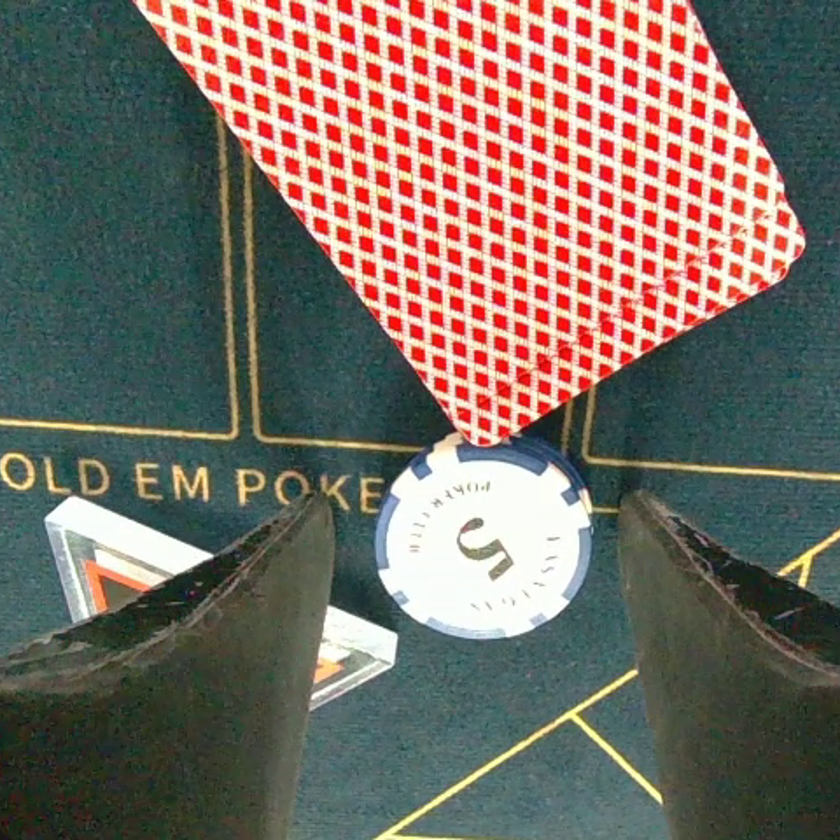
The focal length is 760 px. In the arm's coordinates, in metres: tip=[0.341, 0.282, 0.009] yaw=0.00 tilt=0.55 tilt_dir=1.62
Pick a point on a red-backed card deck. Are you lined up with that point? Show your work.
Red-backed card deck: pixel (482, 175)
Going straight down, the gripper lands at: (473, 511)
Offset right in the picture ≈ 0.003 m
Offset up in the picture ≈ 0.064 m
Picture right, in the arm's axes = (cos(yaw), sin(yaw)) = (cos(0.00), sin(0.00)) = (1.000, 0.000)
Picture up, in the arm's axes = (-sin(yaw), cos(yaw)) = (0.000, 1.000)
Move = offset right × picture right + offset up × picture up = 0.003 × (1.000, 0.000) + 0.064 × (0.000, 1.000) = (0.003, 0.064) m
New position = tip + move = (0.341, 0.282) + (0.003, 0.064) = (0.344, 0.346) m
Length of the move = √(0.003² + 0.064²) = 0.064 m
Lined up (within 0.02 m)? 0.064 ≥ 0.02, so no
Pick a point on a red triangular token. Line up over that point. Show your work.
Red triangular token: pixel (97, 546)
Going straight down, the gripper lands at: (473, 511)
Offset right in the picture ≈ -0.071 m
Offset up in the picture ≈ -0.003 m
Picture right, in the arm's axes = (cos(yaw), sin(yaw)) = (cos(0.00), sin(0.00)) = (1.000, 0.000)
Picture up, in the arm's axes = (-sin(yaw), cos(yaw)) = (0.000, 1.000)
Move = offset right × picture right + offset up × picture up = -0.071 × (1.000, 0.000) + (-0.003) × (0.000, 1.000) = (-0.071, -0.003) m
New position = tip + move = (0.341, 0.282) + (-0.071, -0.003) = (0.270, 0.279) m
Length of the move = √((-0.071)² + (-0.003)²) = 0.071 m
Lined up already (within 0.02 m)? 0.071 ≥ 0.02, so no
